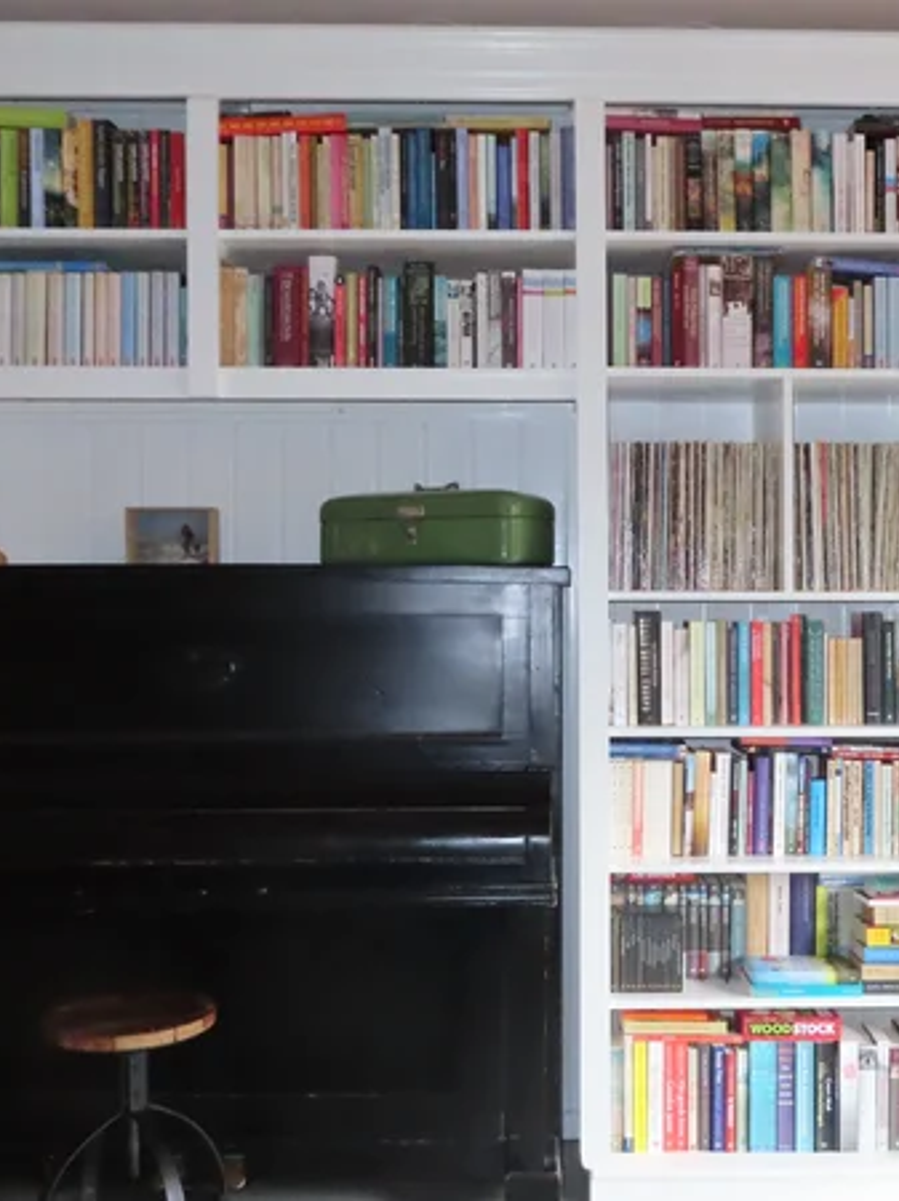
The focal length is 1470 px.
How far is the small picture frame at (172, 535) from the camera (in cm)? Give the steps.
Edges: (124, 533), (219, 533)
Real size ≈ 21.0 cm
Apparent size = 219 − 124 = 95 px
Distance from the camera = focal length × real size / apparent size = 1470 × 21.0 / 95 = 324.9 cm
